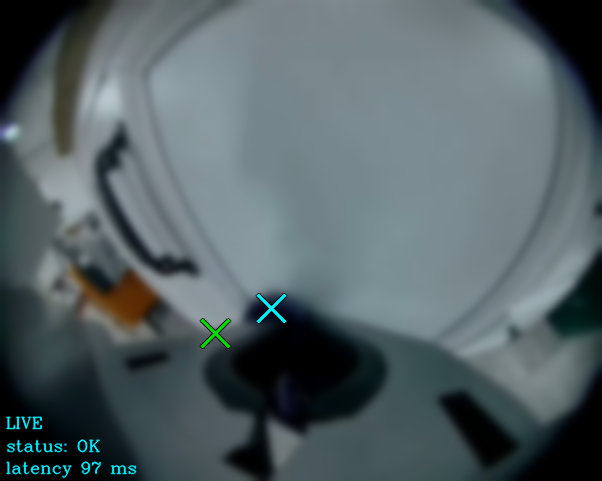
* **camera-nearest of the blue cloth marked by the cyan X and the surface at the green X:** The surface at the green X.
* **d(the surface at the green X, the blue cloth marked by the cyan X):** 45 mm.
